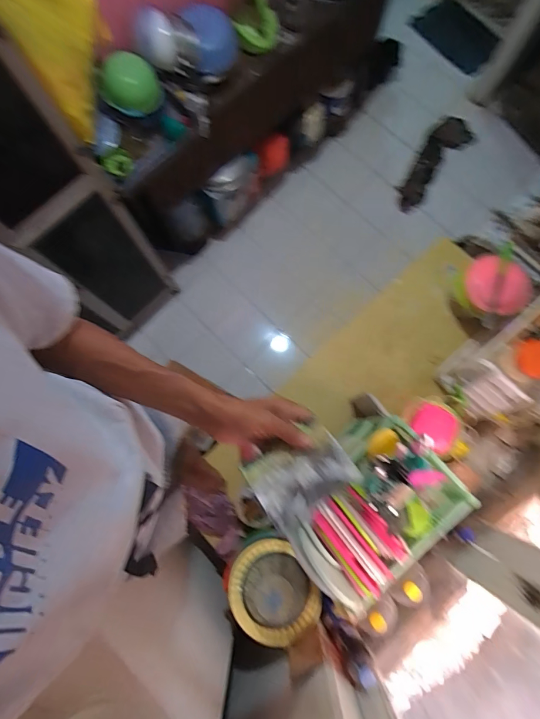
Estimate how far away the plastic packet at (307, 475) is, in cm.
45.0
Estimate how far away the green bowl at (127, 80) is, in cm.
141.3
